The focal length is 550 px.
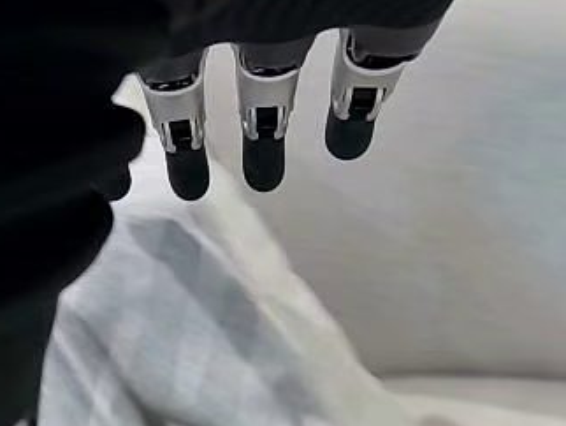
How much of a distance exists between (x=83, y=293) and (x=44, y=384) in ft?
0.103

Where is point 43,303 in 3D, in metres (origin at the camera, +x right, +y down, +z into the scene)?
(-0.028, 0.011, 0.063)

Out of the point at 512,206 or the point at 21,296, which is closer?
the point at 21,296

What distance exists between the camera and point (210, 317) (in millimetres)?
187

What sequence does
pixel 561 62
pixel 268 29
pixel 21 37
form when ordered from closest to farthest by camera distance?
pixel 21 37
pixel 268 29
pixel 561 62

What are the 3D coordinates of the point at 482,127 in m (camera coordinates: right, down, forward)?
(0.102, -0.044, 0.306)

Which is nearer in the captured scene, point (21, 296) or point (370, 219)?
point (21, 296)

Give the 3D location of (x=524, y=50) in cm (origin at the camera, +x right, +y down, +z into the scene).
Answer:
(11.0, -7.5, 27.5)

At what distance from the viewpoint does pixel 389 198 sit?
364 millimetres

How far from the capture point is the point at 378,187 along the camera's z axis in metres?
0.365

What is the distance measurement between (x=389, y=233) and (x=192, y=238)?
7.85 inches

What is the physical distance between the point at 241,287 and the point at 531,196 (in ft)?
0.602

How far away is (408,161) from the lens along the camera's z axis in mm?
344

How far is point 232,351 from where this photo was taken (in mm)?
187

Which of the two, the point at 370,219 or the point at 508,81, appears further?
the point at 370,219

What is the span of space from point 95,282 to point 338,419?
0.325ft

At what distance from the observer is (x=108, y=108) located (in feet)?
0.206

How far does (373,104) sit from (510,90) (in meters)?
0.157

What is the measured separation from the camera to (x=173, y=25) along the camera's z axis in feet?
0.223

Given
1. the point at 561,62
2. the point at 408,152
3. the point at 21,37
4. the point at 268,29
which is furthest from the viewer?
the point at 408,152

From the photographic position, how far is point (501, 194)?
31.9cm

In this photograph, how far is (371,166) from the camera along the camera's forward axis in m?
0.361

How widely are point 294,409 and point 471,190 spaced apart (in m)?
0.187
